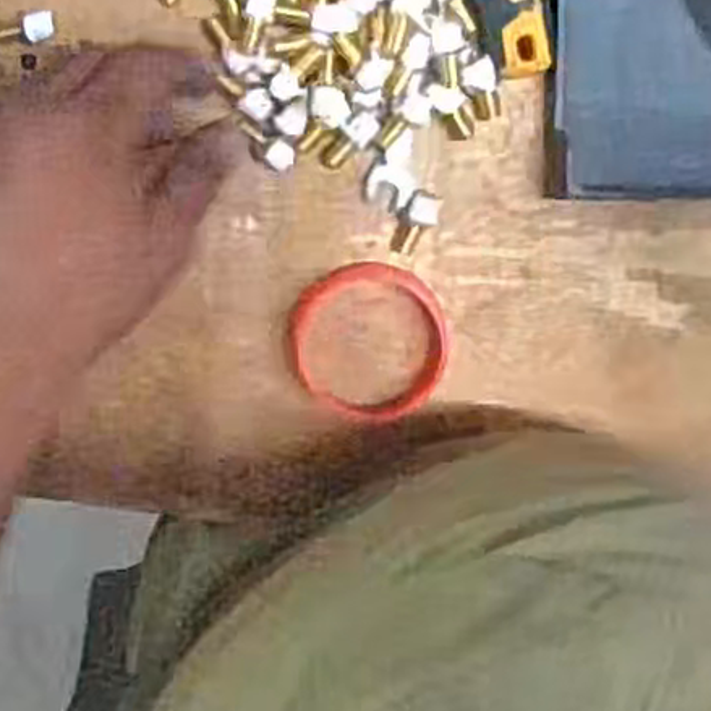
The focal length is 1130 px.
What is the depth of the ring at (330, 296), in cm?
50.8
